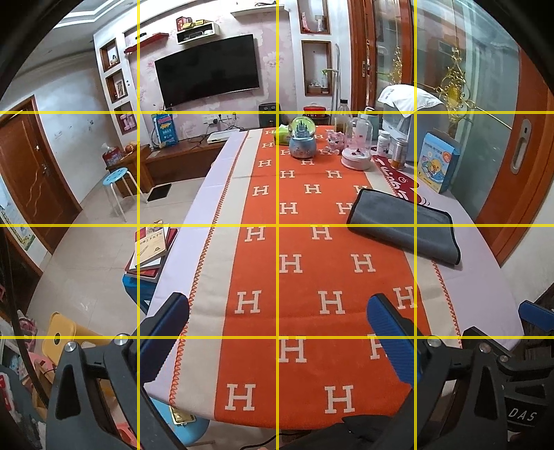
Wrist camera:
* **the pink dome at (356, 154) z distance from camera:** 66 cm
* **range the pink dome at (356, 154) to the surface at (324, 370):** 65 cm
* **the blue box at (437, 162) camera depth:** 52 cm
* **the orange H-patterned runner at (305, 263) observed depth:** 43 cm
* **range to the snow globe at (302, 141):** 70 cm
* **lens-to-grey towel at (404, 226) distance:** 45 cm
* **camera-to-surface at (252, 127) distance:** 220 cm
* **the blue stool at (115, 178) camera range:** 163 cm
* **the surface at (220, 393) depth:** 26 cm
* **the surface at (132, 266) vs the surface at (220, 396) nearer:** the surface at (220, 396)
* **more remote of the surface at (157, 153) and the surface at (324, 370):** the surface at (157, 153)
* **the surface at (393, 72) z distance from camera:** 83 cm
